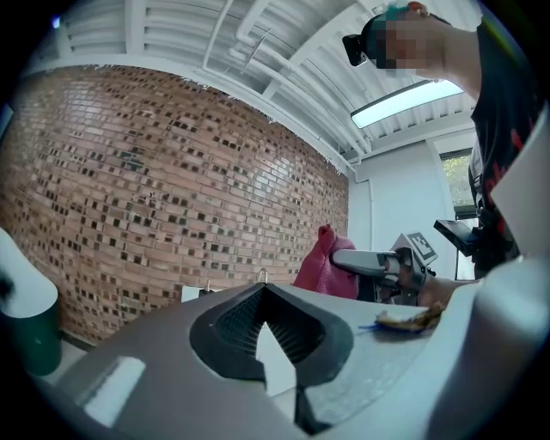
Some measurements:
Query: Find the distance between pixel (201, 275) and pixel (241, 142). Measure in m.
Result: 1.116 m
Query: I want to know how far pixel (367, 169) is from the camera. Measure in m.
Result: 1.786 m
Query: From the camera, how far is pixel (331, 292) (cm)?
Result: 15.4 cm
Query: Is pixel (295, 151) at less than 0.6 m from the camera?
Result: no
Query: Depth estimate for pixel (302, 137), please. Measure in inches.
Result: 58.6 in
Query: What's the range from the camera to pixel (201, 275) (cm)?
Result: 77.6 cm
